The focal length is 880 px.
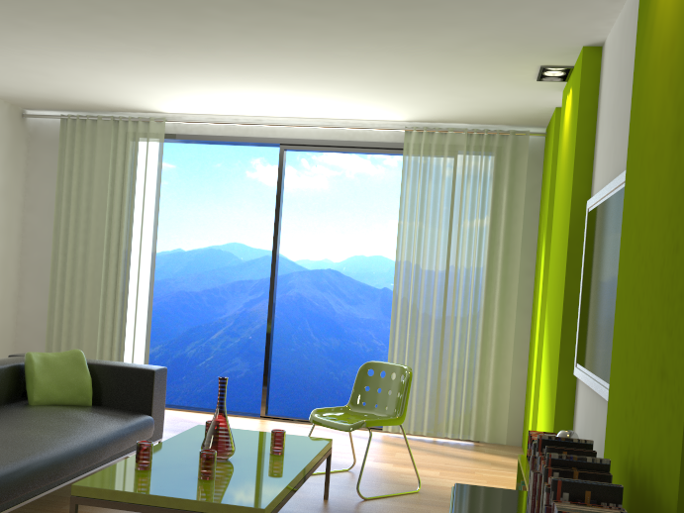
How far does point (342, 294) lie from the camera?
13.9 metres

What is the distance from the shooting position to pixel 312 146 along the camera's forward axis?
25.4 feet

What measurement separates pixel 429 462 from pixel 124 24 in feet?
11.9

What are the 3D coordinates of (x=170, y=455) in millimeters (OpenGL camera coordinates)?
(-833, -966, -4198)

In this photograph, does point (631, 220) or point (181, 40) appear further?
point (181, 40)

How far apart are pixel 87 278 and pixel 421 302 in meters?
2.99

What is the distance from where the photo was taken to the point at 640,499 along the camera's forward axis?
2427 mm

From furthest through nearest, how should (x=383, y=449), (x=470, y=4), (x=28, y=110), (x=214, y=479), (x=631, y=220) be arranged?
(x=28, y=110)
(x=383, y=449)
(x=470, y=4)
(x=214, y=479)
(x=631, y=220)

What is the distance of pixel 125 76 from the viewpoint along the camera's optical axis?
21.0 feet

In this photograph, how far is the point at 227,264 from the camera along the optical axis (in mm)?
13825

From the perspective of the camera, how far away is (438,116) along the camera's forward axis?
7146 millimetres

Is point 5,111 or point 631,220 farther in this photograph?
point 5,111

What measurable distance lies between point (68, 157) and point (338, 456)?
375 cm

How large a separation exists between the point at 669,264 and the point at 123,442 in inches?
135

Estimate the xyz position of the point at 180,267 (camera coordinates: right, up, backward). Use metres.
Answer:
(-2.52, -0.18, -13.61)

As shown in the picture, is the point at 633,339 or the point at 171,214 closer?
the point at 633,339

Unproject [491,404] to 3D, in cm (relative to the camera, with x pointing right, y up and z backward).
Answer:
(122, -122, -724)

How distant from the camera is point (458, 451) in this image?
6887mm

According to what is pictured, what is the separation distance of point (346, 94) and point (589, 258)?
2.66 m

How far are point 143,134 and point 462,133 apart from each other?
2807mm

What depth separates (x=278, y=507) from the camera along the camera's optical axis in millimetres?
3605

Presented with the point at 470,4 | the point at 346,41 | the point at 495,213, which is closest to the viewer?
the point at 470,4

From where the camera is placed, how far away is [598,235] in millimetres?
4247
